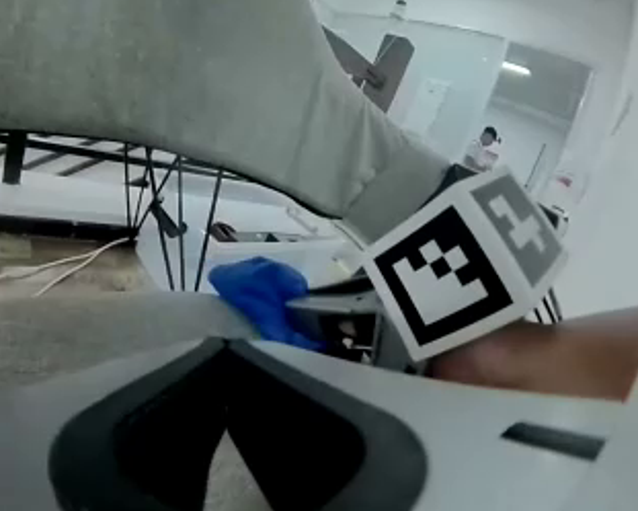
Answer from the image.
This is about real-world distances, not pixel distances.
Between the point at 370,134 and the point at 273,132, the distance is 3.9 in.
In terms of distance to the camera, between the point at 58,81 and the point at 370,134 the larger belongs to the point at 370,134.
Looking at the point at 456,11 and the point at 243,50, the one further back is the point at 456,11.
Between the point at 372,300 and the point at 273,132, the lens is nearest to the point at 372,300.
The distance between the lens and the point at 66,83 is 5.9 in.
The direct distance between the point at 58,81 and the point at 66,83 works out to 0.3 in.
